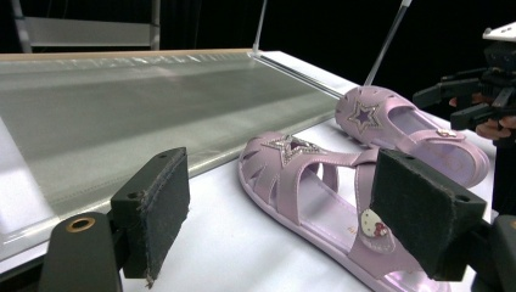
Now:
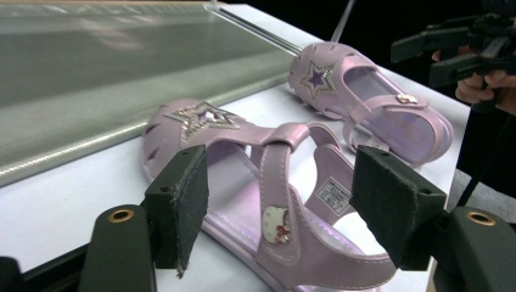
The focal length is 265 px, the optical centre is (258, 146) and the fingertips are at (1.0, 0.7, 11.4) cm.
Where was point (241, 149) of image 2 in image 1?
[313, 173]
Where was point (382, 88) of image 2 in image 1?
[421, 124]
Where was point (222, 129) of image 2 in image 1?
[312, 155]
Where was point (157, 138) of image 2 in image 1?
[259, 161]
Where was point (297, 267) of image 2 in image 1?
[392, 255]
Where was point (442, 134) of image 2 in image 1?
[480, 162]
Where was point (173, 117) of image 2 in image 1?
[270, 146]
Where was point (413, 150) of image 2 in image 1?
[452, 177]
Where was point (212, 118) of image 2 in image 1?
[302, 146]
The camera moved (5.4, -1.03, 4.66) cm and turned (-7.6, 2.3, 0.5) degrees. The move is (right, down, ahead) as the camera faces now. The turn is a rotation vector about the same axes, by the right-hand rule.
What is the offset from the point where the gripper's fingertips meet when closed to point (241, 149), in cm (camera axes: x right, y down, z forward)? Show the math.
In image 1: (313, 173)
Lens distortion: small
Without the rotation = (313, 173) rotated by (7.6, -2.3, -0.5) degrees = (302, 137)
Parallax in x = 302 - 241 = 61 px
Pixels from centre = 302 - 258 = 44 px
Depth = (focal length * move right - pixels from centre * move ahead) / parallax = (265 * 5.4 - 44 * 4.66) / 61 = (1431 - 205.04) / 61 = 1225.96 / 61 = 20.1 cm
Right of the camera = (x - centre x) * depth / focal length = (241 - 258) * 20.1 / 265 = -1.3 cm
Down from the camera = (y - centre y) * depth / focal length = (149 - 146) * 20.1 / 265 = 0.2 cm
Offset = (right, down, depth) - fingertips = (-1.3, 0.2, 20.1) - (1.0, 0.7, 11.4) = (-2.3, -0.5, 8.7) cm
Between the fingers? no
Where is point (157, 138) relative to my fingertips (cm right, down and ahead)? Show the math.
In image 1: (259, 161)
Lens distortion: small
Without the rotation = (259, 161) rotated by (7.6, -2.3, -0.5) degrees = (248, 126)
Parallax in x = 248 - 157 = 91 px
Pixels from centre = 248 - 258 = -10 px
Depth = (focal length * move right - pixels from centre * move ahead) / parallax = (265 * 5.4 - (-10) * 4.66) / 91 = (1431 - (-46.6)) / 91 = 1477.6 / 91 = 16.2 cm
Right of the camera = (x - centre x) * depth / focal length = (157 - 258) * 16.2 / 265 = -6.2 cm
Down from the camera = (y - centre y) * depth / focal length = (138 - 146) * 16.2 / 265 = -0.5 cm
Offset = (right, down, depth) - fingertips = (-6.2, -0.5, 16.2) - (1.0, 0.7, 11.4) = (-7.2, -1.2, 4.8) cm
Between the fingers? no
